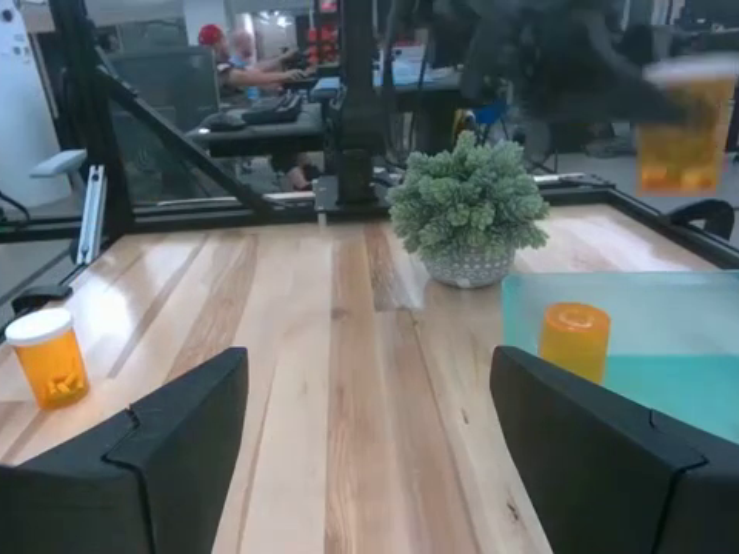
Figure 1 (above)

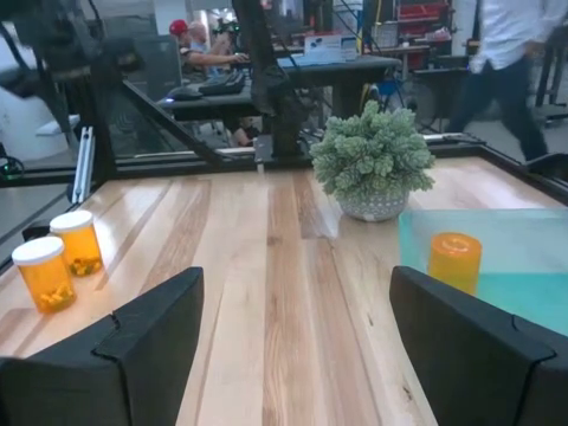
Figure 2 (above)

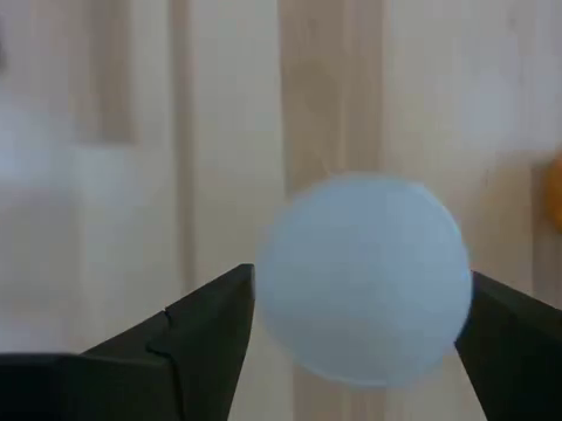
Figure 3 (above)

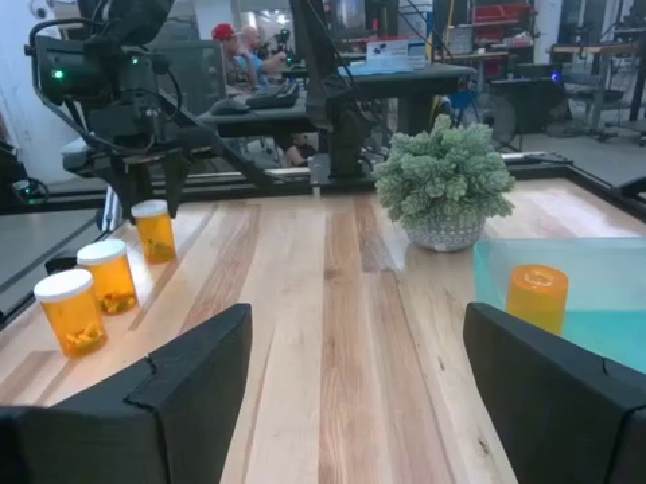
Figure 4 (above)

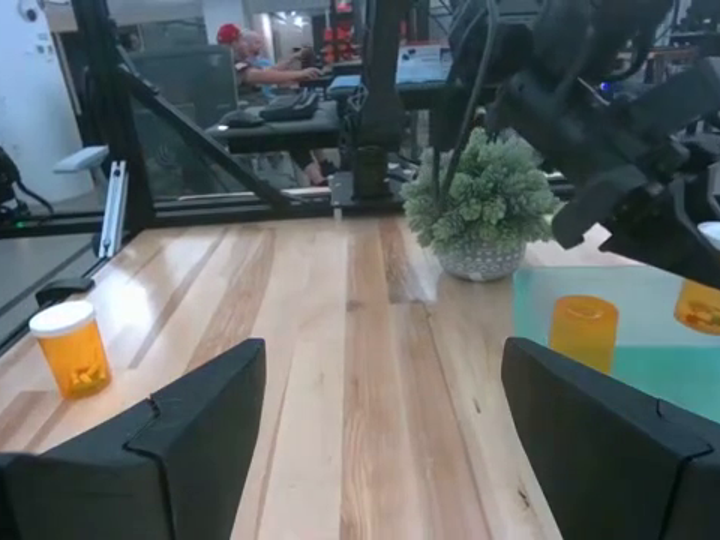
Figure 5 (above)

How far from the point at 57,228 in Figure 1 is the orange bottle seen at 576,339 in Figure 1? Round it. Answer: 74 centimetres
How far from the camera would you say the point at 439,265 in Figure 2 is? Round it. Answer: 33 centimetres
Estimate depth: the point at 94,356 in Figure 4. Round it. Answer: 38 centimetres
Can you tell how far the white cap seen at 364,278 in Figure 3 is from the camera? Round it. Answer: 8 centimetres
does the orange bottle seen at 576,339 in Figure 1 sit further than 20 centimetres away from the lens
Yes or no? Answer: Yes
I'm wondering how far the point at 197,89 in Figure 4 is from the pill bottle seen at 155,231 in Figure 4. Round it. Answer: 158 centimetres
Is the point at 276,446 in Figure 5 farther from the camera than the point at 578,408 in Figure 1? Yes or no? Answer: Yes
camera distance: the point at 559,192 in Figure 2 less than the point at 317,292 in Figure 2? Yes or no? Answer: No
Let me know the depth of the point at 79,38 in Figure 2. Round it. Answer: 48 centimetres
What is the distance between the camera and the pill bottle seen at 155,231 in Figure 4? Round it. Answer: 54 centimetres
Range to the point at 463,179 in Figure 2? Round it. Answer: 66 centimetres
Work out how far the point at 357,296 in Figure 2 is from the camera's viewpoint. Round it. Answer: 38 centimetres
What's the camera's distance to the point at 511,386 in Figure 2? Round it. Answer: 6 centimetres
